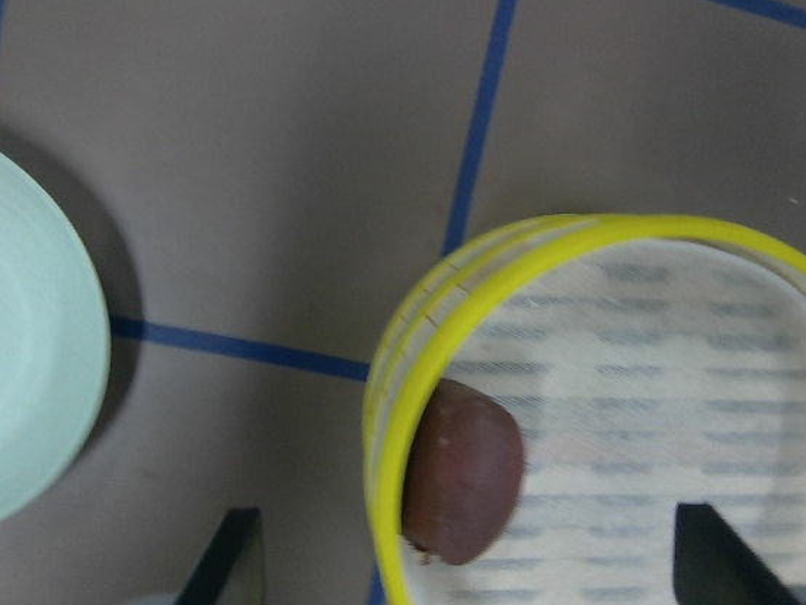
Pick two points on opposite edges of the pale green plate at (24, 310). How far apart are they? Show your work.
Physical size ~ 15.7 cm
Opposite edges: (25, 173), (25, 503)
Apparent size = 503 - 173 = 330 px
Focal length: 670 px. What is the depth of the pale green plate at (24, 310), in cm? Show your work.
Depth = focal length * physical size / apparent size = 670 * 15.7 / 330 = 31.9 cm
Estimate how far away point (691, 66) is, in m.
0.368
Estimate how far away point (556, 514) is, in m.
0.288
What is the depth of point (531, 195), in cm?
36.4
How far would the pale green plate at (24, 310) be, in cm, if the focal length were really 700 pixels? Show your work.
Depth = focal length * physical size / apparent size = 700 * 15.7 / 330 = 33.3 cm
